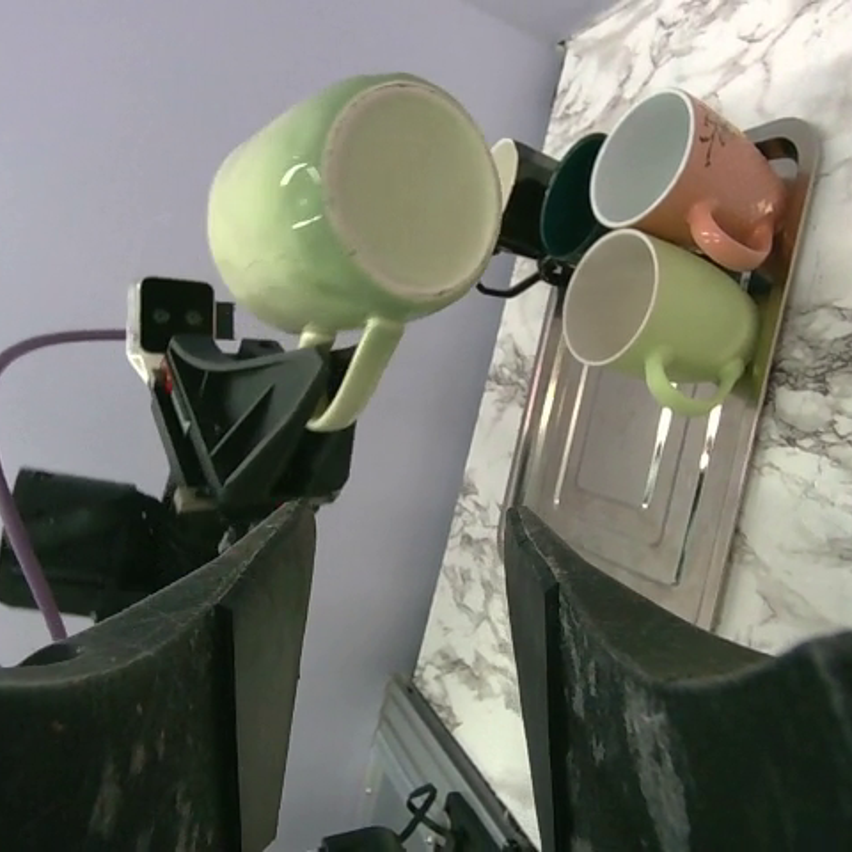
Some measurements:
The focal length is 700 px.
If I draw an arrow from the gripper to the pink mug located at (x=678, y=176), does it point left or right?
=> right
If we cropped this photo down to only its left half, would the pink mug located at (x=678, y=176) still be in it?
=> no
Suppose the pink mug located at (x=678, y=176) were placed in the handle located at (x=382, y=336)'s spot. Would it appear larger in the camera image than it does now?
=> yes
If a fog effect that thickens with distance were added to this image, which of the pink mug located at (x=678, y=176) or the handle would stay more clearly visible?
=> the handle
